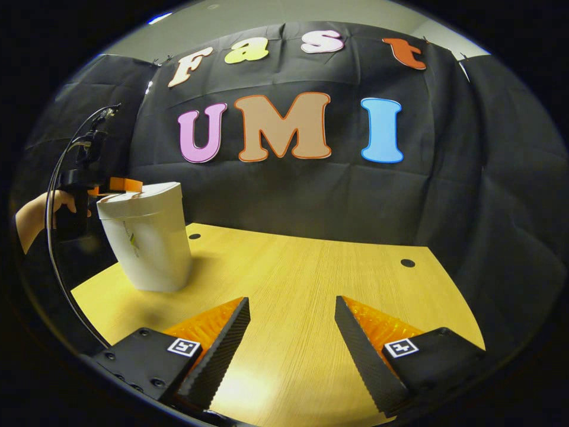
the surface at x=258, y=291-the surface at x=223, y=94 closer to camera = the surface at x=258, y=291
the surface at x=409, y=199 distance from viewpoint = 62.5 cm
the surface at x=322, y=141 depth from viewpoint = 63.6 cm
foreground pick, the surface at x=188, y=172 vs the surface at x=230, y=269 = the surface at x=230, y=269
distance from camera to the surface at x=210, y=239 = 73.9 cm
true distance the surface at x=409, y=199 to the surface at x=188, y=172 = 92.0 cm
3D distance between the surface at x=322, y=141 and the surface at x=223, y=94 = 47.7 cm
